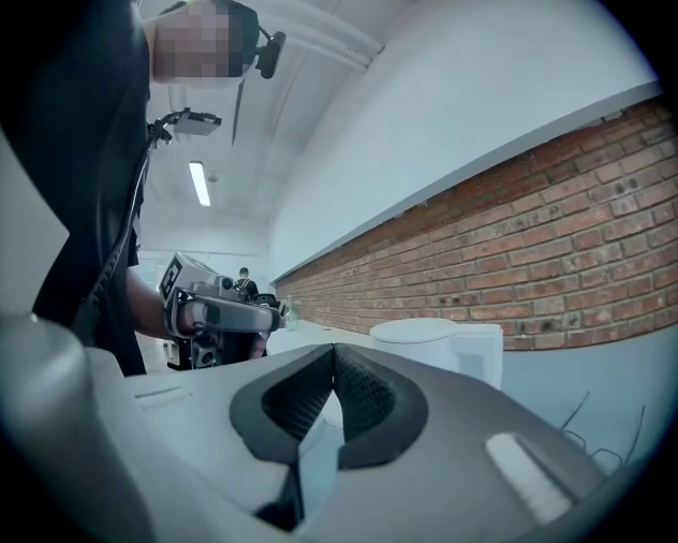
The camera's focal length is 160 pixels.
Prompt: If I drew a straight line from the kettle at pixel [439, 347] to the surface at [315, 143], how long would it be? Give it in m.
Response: 2.099 meters

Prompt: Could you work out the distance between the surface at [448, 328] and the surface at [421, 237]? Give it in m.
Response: 0.638 meters

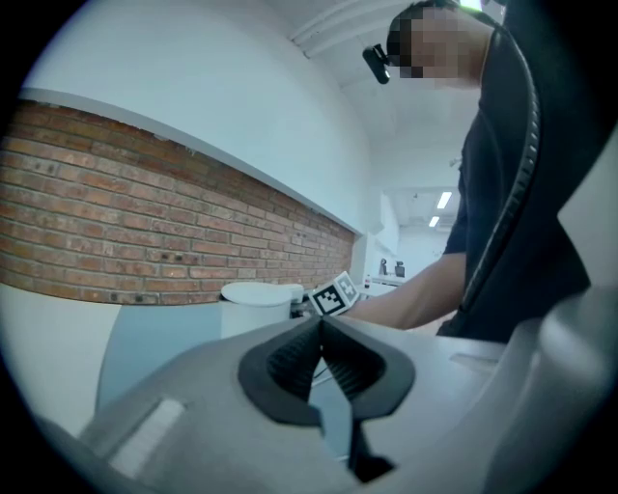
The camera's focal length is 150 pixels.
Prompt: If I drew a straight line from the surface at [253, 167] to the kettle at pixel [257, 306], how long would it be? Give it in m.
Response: 0.635 meters

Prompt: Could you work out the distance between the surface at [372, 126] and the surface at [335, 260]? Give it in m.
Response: 2.139 meters

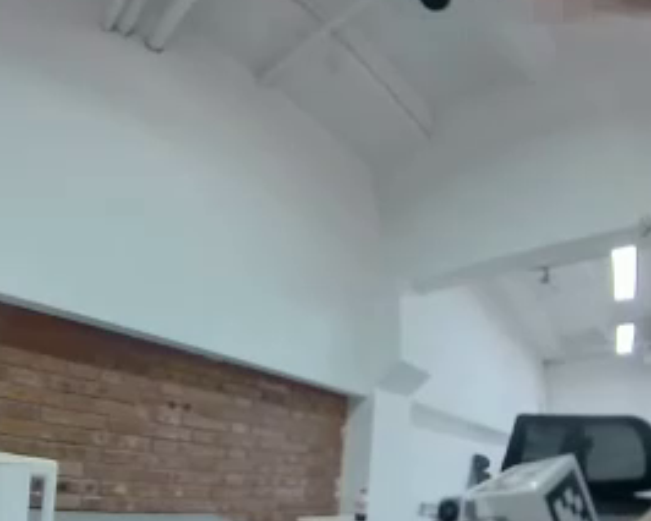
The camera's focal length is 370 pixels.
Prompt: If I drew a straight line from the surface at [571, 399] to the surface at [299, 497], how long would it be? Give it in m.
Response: 5.898 meters

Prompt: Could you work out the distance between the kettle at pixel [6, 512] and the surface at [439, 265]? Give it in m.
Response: 2.265 meters

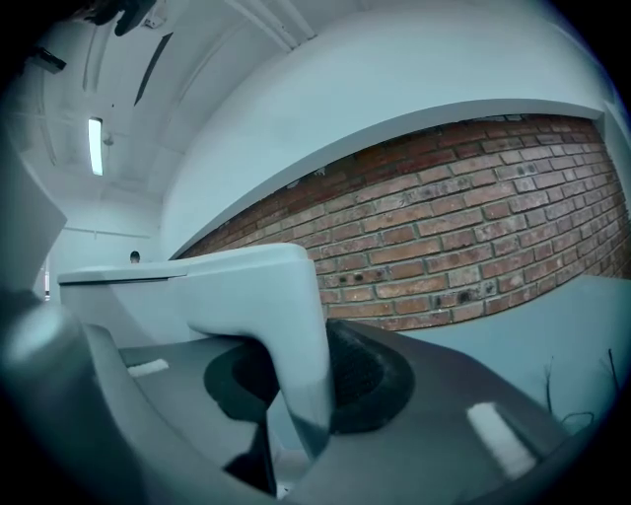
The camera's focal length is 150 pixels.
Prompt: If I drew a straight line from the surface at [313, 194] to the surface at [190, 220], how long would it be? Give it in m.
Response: 1.163 meters

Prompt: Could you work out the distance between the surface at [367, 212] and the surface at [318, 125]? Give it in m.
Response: 0.384 meters

